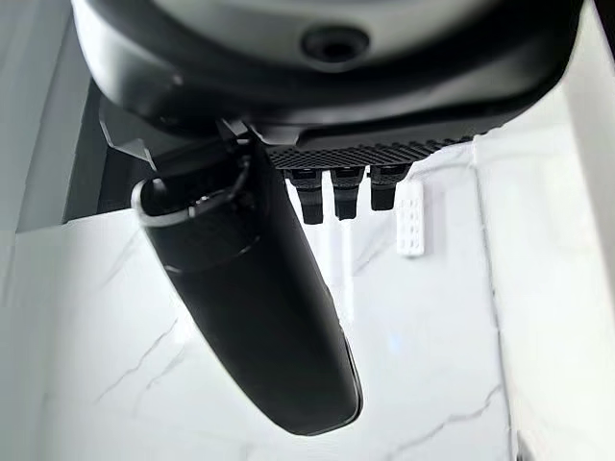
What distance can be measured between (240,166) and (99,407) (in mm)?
1352

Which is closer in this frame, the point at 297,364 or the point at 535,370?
the point at 297,364

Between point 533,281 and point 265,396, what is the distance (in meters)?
0.455

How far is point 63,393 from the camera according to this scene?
1150 mm

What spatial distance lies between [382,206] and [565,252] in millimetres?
255

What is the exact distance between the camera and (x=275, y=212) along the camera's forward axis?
0.196ft

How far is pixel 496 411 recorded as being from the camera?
0.608 meters

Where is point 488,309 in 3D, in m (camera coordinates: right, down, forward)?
(0.408, 0.153, 0.649)

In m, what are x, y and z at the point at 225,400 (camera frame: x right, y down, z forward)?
(-0.226, 0.442, 0.808)

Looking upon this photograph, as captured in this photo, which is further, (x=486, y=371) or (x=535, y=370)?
(x=486, y=371)

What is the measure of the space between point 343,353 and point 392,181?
97mm

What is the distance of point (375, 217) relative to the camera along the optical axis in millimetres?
799

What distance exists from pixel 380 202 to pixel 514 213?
1.278ft

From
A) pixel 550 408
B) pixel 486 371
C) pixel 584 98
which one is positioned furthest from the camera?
pixel 486 371

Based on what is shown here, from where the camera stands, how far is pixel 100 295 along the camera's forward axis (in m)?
1.143

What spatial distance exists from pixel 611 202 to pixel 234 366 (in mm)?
295

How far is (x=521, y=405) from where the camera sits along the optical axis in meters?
0.472

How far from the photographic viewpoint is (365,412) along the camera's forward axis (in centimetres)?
71.0

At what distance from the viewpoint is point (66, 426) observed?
1109 mm

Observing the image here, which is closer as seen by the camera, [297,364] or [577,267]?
[297,364]

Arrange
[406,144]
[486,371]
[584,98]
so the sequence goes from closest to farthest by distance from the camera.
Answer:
[406,144], [584,98], [486,371]

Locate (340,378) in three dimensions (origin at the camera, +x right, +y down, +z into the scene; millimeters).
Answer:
(10, 39, 81)

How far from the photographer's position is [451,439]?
2.069 ft
